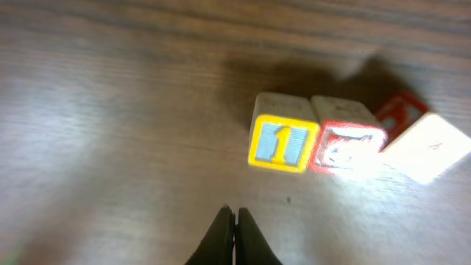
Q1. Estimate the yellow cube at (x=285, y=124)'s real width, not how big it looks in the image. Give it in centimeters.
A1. 3.2cm

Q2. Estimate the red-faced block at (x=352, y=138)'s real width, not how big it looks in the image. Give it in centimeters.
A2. 3.1cm

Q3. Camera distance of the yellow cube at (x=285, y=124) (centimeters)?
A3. 11.4cm

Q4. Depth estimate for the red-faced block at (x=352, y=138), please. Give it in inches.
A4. 4.5in

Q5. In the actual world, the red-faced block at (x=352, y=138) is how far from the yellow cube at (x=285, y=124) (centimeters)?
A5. 3.3cm

